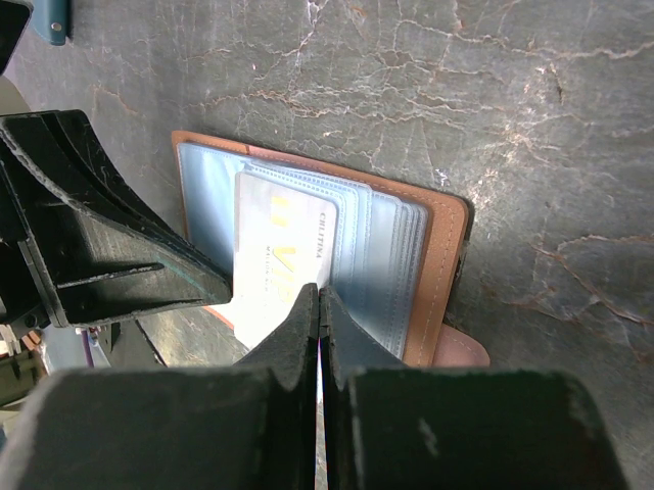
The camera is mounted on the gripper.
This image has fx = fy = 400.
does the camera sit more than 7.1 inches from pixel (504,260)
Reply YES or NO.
NO.

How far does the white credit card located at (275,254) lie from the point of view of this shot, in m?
0.166 meters.

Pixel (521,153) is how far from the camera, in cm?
10.2 centimeters.

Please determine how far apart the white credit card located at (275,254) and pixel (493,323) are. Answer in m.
0.087 meters.

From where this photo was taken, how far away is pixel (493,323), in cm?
11.8 centimeters.

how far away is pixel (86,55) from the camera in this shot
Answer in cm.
30.3 centimeters.

